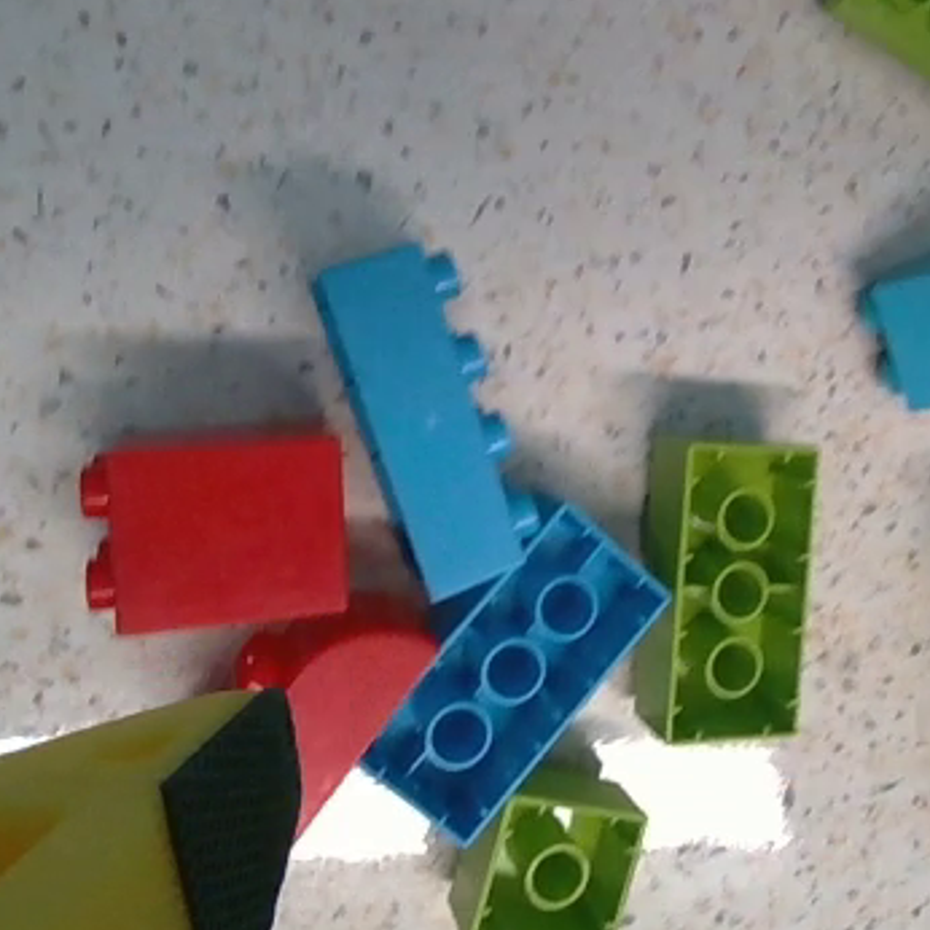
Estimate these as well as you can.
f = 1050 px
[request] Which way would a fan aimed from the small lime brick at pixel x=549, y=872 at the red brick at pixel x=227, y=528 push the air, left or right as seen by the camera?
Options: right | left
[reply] left
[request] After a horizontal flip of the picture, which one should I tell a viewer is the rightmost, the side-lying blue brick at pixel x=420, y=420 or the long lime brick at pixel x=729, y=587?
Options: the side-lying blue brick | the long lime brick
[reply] the side-lying blue brick
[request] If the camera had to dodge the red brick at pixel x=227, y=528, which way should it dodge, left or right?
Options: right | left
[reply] right
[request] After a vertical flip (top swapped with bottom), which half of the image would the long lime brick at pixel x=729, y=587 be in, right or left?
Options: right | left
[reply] right
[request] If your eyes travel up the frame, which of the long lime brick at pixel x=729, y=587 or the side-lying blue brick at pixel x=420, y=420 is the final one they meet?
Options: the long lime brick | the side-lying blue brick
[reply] the side-lying blue brick
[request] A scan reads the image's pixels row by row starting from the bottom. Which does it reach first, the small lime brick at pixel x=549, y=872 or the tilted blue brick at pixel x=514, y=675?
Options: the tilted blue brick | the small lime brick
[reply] the small lime brick
